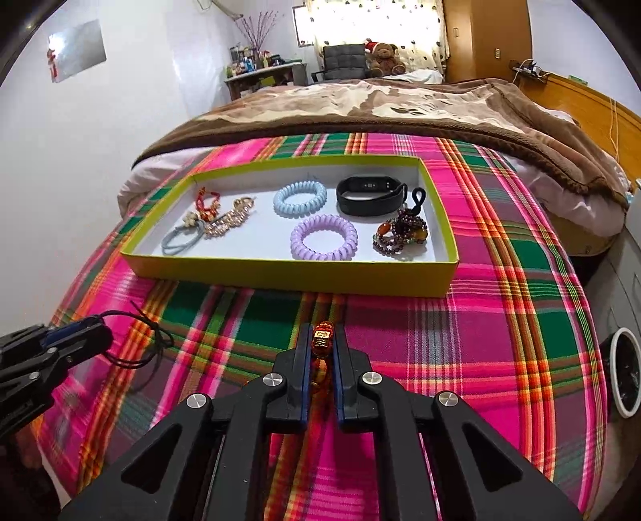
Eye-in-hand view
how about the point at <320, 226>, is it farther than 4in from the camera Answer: yes
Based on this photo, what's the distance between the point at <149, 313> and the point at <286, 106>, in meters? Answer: 0.983m
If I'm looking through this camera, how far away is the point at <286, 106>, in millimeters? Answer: 851mm
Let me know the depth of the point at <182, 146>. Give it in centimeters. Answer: 58.9cm
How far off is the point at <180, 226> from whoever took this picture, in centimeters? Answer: 23.8cm
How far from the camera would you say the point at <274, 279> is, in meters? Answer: 0.158m
